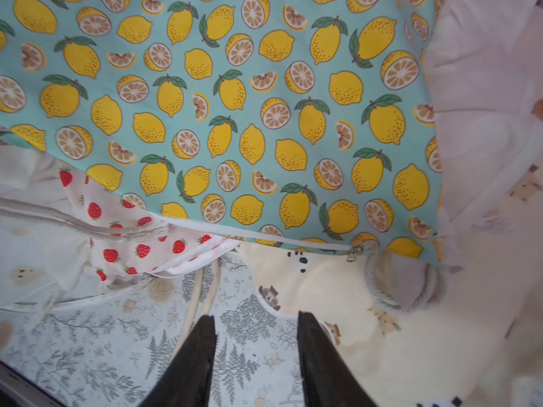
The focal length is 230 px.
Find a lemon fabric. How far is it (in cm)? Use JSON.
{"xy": [248, 112], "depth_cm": 16.6}
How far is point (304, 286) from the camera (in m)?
0.23
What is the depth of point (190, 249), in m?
0.31
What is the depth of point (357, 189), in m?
0.16
